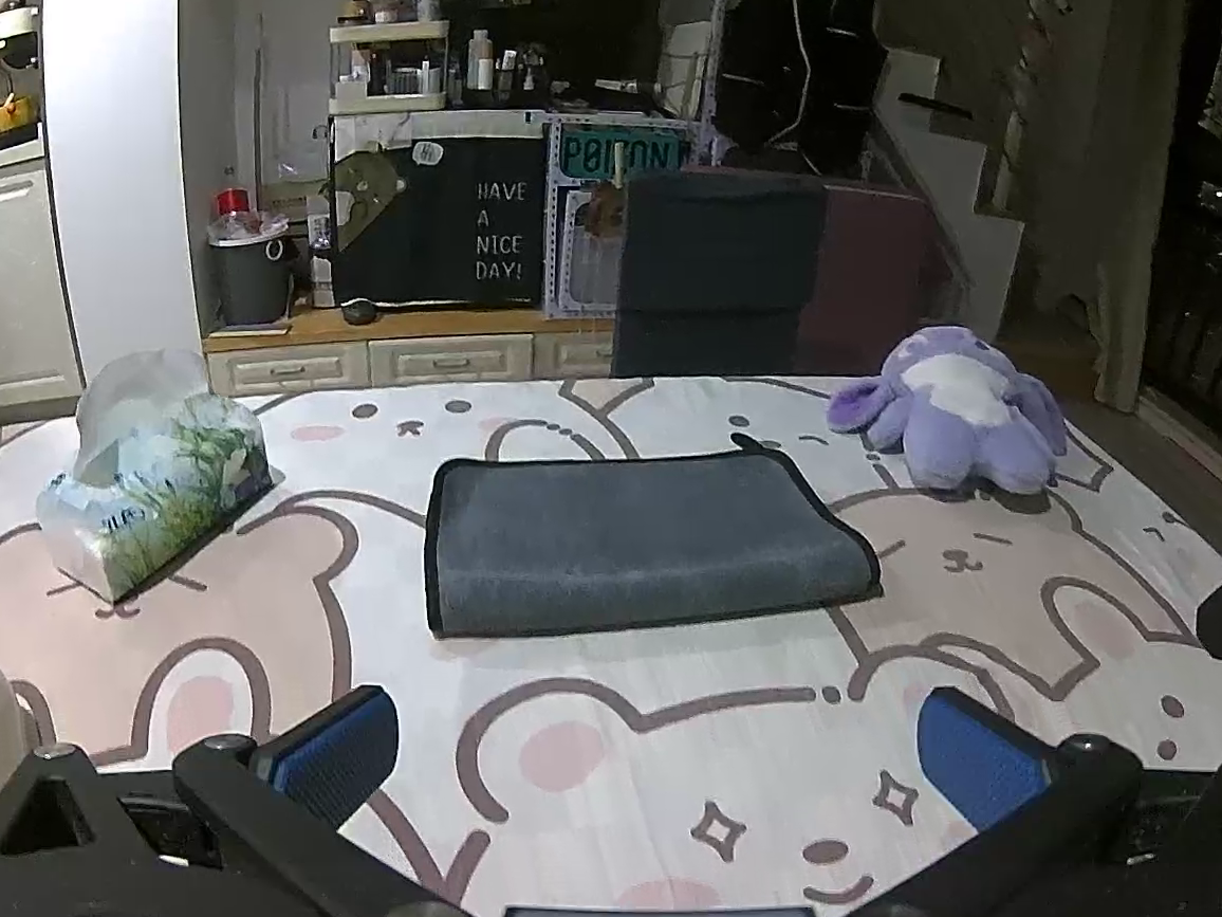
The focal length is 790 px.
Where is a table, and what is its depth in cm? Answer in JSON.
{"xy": [660, 795], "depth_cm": 39.0}
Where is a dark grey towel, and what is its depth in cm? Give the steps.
Location: (640, 540)
Edge pixels: (424, 554), (842, 520)
Size in pixels = √((842 − 424)² + (554 − 520)²) = 419 px
Actual size ≈ 30.3 cm
Depth = focal length × actual size / size in pixels = 790 × 30.3 / 419 = 57.1 cm
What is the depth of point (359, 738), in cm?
12.4
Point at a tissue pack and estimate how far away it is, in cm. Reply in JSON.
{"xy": [152, 478], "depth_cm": 45.8}
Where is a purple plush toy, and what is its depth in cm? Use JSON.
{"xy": [957, 415], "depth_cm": 65.4}
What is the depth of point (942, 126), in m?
2.123
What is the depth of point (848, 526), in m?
0.571
